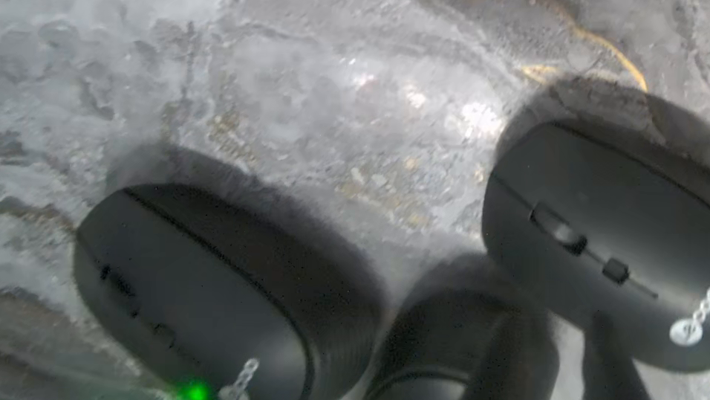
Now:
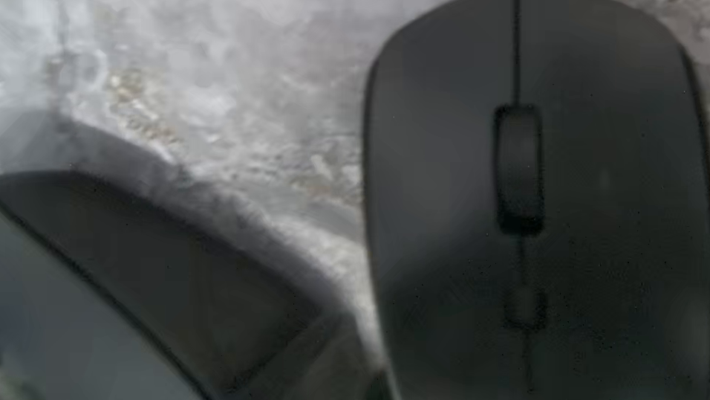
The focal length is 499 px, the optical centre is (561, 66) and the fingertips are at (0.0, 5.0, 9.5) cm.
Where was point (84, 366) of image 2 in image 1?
[210, 310]
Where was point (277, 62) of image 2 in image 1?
[337, 108]
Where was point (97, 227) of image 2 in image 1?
[204, 216]
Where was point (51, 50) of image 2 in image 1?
[173, 98]
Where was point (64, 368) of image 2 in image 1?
[194, 311]
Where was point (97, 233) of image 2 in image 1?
[206, 221]
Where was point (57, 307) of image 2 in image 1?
[186, 269]
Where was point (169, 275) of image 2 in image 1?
[255, 248]
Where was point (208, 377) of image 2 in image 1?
[292, 312]
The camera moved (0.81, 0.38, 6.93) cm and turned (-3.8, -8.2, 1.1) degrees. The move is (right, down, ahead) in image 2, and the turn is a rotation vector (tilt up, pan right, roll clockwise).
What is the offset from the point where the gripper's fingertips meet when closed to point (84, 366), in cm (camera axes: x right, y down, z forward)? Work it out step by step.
In image 1: (210, 310)
Lens distortion: small
Corrected for the turn = (210, 310) rotated by (3.8, 8.2, -1.1) degrees = (319, 258)
Shift in x = 319 - 84 = 235 px
Pixels from centre = 319 - 561 = -242 px
Depth = (focal length * move right - pixels from centre * move ahead) / shift = (499 * 0.81 - (-242) * 6.93) / 235 = (404.19 - (-1677.06)) / 235 = 2081.25 / 235 = 8.9 cm
Right of the camera ≈ -8.5 cm
Down from the camera ≈ 5.0 cm
Offset = (right, down, depth) - fingertips = (-8.5, 5.0, 8.9) - (0.0, 5.0, 9.5) = (-8.5, 0.0, -0.6) cm
Between the fingers? no
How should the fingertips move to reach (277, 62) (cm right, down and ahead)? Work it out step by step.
In image 1: (337, 108)
Lens distortion: small
Corrected for the turn = (337, 108) rotated by (3.8, 8.2, -1.1) degrees = (419, 77)
Shift in x = 419 - 277 = 142 px
Pixels from centre = 419 - 561 = -142 px
Depth = (focal length * move right - pixels from centre * move ahead) / shift = (499 * 0.81 - (-142) * 6.93) / 142 = (404.19 - (-984.06)) / 142 = 1388.25 / 142 = 9.8 cm
Right of the camera = (x - centre x) * depth / focal length = (277 - 561) * 9.8 / 499 = -5.6 cm
Down from the camera = (y - centre y) * depth / focal length = (62 - 66) * 9.8 / 499 = -0.1 cm
Offset = (right, down, depth) - fingertips = (-5.6, -0.1, 9.8) - (0.0, 5.0, 9.5) = (-5.6, -5.1, 0.3) cm
Between the fingers? no
